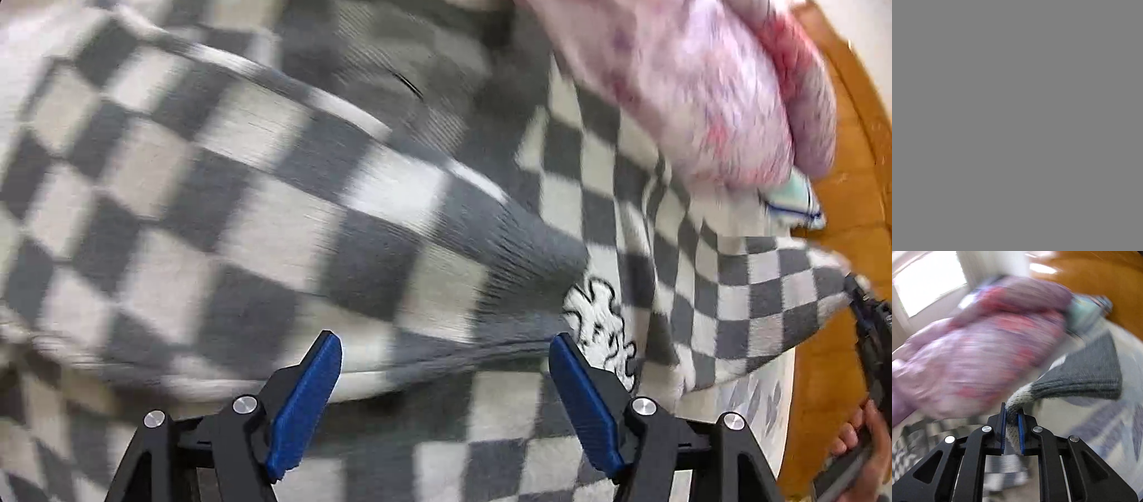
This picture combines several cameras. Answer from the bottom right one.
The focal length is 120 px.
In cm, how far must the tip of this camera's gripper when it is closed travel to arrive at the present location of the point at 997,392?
23.4

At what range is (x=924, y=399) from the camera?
35.9cm

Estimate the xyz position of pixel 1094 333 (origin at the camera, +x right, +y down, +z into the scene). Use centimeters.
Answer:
(43.4, -23.9, 52.9)

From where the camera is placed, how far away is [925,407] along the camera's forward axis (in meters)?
0.361

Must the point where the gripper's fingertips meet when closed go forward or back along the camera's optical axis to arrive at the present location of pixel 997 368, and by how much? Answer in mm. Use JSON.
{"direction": "forward", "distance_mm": 226}

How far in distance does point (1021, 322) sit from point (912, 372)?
20.99 inches

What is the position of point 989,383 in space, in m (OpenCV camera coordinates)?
(-0.083, 0.020, 0.348)

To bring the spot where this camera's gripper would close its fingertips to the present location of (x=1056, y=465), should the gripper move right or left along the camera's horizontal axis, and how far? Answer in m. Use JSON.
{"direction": "right", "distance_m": 0.028}

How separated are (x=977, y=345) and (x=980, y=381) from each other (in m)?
0.133

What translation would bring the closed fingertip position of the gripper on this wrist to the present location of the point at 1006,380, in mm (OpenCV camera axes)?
(-26, -25, 230)

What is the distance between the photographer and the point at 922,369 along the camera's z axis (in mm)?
392

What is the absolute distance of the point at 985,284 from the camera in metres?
1.602

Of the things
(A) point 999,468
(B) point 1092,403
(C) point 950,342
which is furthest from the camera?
(C) point 950,342

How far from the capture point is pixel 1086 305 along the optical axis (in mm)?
553

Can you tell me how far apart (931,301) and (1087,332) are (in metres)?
2.919

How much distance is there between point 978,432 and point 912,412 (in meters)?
0.629

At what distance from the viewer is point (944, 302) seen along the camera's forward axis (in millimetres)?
1877

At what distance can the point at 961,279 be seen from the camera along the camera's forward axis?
177.7 cm

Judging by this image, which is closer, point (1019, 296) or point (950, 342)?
point (1019, 296)

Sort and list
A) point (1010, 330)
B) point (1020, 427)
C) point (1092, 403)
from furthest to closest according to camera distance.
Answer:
point (1010, 330) → point (1092, 403) → point (1020, 427)

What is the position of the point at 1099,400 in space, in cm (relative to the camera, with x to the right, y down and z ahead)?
(27.9, 7.9, 32.5)

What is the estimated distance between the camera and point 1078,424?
297 millimetres

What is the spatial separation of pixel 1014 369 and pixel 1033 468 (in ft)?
0.964

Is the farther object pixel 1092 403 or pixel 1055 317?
pixel 1055 317

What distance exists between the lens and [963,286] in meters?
1.861

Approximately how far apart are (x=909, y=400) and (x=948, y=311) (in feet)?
8.255
